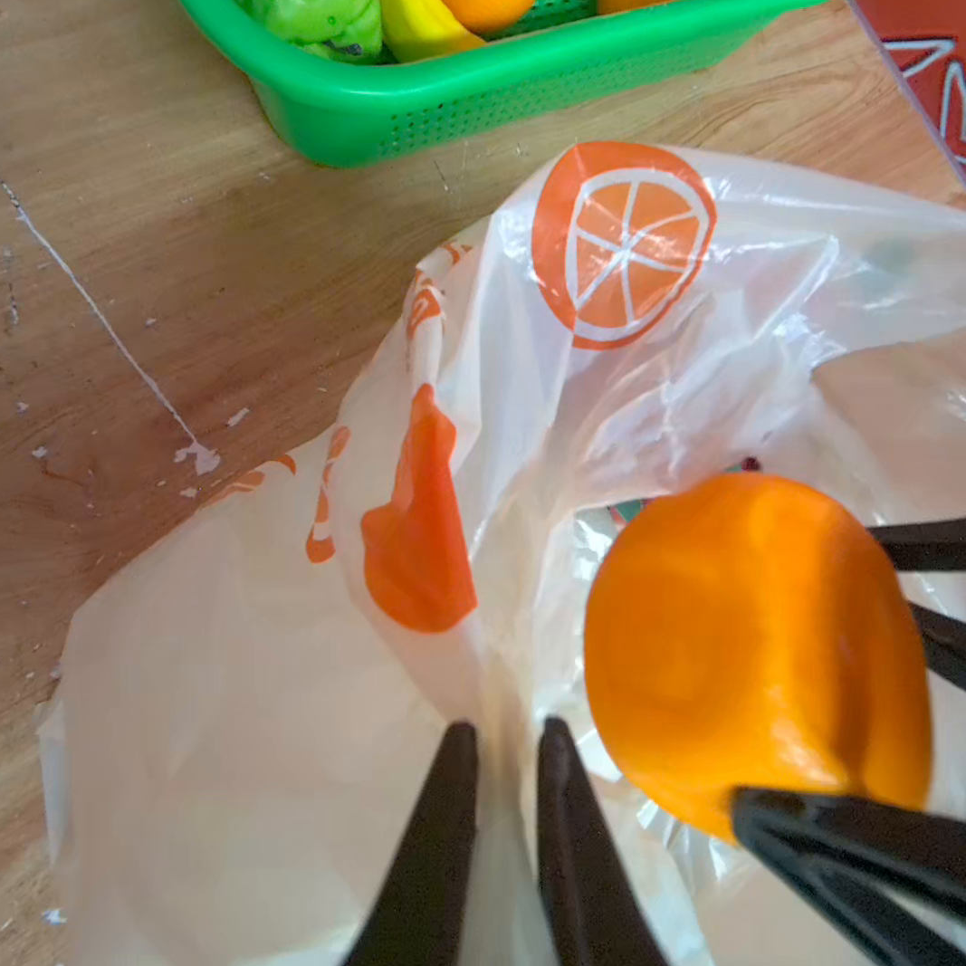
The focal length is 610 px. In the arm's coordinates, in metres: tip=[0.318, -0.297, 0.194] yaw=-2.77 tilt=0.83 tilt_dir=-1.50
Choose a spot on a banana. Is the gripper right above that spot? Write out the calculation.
Banana: pixel (425, 34)
Spot straight below the gripper: (496, 757)
Error right in the image ≈ 0.007 m (as if seen from straight overhead; perspective puts the point's pixel left of the landing spot)
Error up in the image ≈ 0.270 m
Image right, in the arm's axes = (cos(yaw), sin(yaw)) = (cos(-2.77), sin(-2.77)) = (-0.932, -0.363)
Image up, in the arm's axes = (-sin(yaw), cos(yaw)) = (0.363, -0.932)
Move = error right × image right + error up × image up = 0.007 × (-0.932, -0.363) + 0.270 × (0.363, -0.932) = (0.091, -0.254) m
Target = tip + move = (0.318, -0.297) + (0.091, -0.254) = (0.409, -0.551) m
Length of the move = √(0.091² + (-0.254)²) = 0.270 m
Lined up (within 0.02 m)? 0.270 ≥ 0.02, so no
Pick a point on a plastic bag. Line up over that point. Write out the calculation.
Plastic bag: pixel (690, 310)
Spot straight below the gripper: (496, 757)
Error right in the image ≈ 0.065 m
Error up in the image ≈ 0.093 m
Image right, in the arm's axes = (cos(yaw), sin(yaw)) = (cos(-2.77), sin(-2.77)) = (-0.932, -0.363)
Image up, in the arm's axes = (-sin(yaw), cos(yaw)) = (0.363, -0.932)
Move = error right × image right + error up × image up = 0.065 × (-0.932, -0.363) + 0.093 × (0.363, -0.932) = (-0.027, -0.110) m
Target = tip + move = (0.318, -0.297) + (-0.027, -0.110) = (0.291, -0.407) m
Length of the move = √((-0.027)² + (-0.110)²) = 0.113 m
Lined up before the move (within 0.02 m)? 0.113 ≥ 0.02, so no
